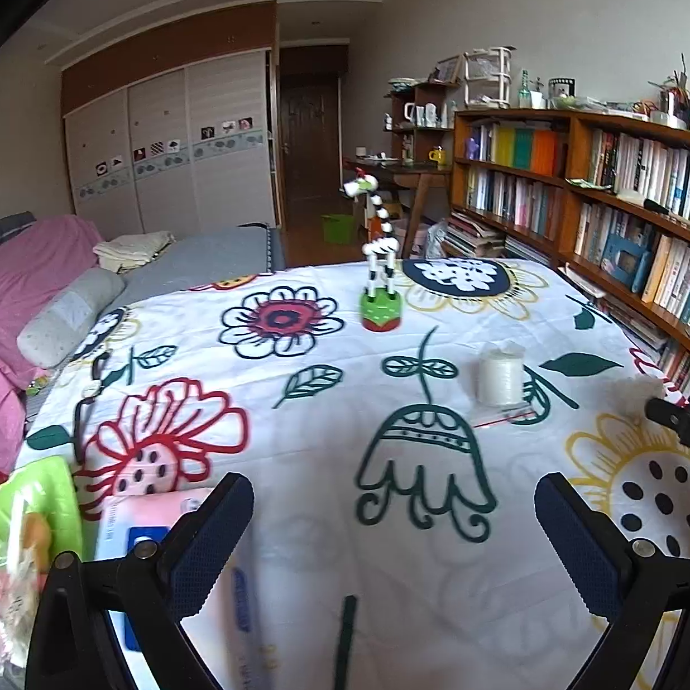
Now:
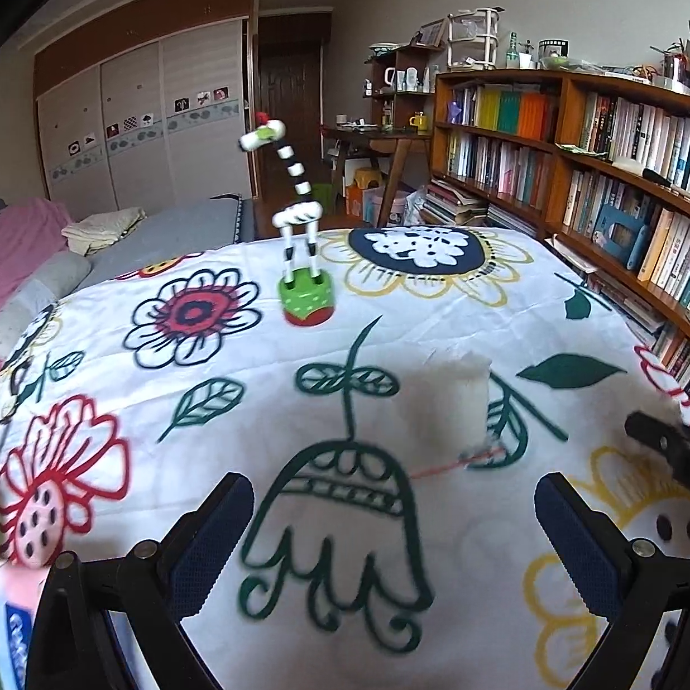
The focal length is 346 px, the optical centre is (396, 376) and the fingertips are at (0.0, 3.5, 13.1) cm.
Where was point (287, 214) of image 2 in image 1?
[374, 247]
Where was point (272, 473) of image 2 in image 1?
[374, 426]
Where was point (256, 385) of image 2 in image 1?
[351, 370]
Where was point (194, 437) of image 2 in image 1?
[307, 404]
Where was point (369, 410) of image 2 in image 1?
[439, 386]
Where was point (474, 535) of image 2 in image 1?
[519, 463]
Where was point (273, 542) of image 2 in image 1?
[380, 470]
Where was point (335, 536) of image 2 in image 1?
[425, 464]
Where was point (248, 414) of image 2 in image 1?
[348, 389]
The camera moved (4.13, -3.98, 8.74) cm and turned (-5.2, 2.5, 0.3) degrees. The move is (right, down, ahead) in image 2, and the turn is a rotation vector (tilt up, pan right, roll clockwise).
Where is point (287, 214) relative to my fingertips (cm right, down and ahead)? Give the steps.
Same point in image 1: (374, 247)
Lens distortion: too large to triangulate
Depth by eye: about 21.5 cm
Right of the camera: about -7.6 cm
Down from the camera: about -11.4 cm
From the fingertips = (right, down, depth) - fingertips = (-7.6, -11.4, 21.5) - (0.0, 3.5, 13.1) = (-7.6, -14.9, 8.4) cm
Would closing now pinch that exact spot? no
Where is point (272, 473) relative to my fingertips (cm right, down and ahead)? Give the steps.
Same point in image 1: (374, 426)
Lens distortion: too large to triangulate
Depth by eye: about 18.0 cm
Right of the camera: about -6.9 cm
Down from the camera: about 5.4 cm
From the fingertips = (right, down, depth) - fingertips = (-6.9, 5.4, 18.0) - (0.0, 3.5, 13.1) = (-6.9, 1.9, 4.9) cm
Would closing now pinch that exact spot? no
